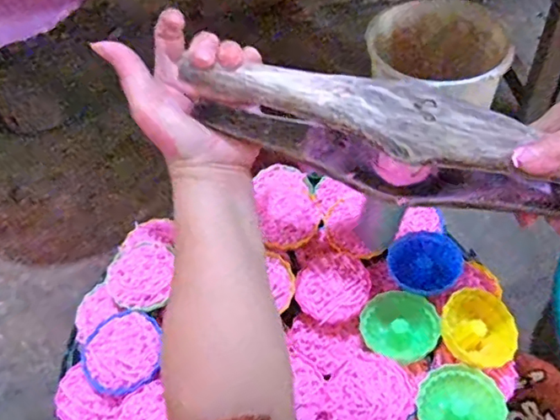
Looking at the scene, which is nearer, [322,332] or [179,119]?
[179,119]

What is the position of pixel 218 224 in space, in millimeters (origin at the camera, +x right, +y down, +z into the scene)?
(-40, 10, 367)

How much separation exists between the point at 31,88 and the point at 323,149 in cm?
98.8

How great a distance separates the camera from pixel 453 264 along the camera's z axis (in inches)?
17.96

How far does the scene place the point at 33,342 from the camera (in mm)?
923

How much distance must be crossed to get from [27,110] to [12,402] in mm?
589

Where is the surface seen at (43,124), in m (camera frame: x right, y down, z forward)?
(-0.481, -0.175, 1.181)

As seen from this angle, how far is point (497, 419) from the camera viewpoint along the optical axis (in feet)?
1.232

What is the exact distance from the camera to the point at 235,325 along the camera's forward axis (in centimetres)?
33.2

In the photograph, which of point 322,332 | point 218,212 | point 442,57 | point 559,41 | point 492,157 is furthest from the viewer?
point 442,57

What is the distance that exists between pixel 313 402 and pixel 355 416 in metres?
0.032

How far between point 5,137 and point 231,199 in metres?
0.953

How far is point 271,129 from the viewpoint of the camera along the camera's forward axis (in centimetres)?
39.4

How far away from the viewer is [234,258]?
0.354 metres

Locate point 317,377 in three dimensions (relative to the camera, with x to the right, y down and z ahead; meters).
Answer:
(0.028, 0.125, 0.417)

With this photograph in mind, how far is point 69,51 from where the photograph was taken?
1.211 meters

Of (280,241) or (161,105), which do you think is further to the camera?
(280,241)

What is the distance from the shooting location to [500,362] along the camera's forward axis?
0.410m

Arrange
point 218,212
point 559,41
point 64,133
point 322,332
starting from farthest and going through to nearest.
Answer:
point 64,133 > point 559,41 > point 322,332 > point 218,212

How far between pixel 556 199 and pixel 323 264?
18.5 cm

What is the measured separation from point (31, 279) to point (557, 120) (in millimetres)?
889

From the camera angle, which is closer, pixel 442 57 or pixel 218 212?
pixel 218 212

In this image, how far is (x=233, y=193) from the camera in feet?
1.274
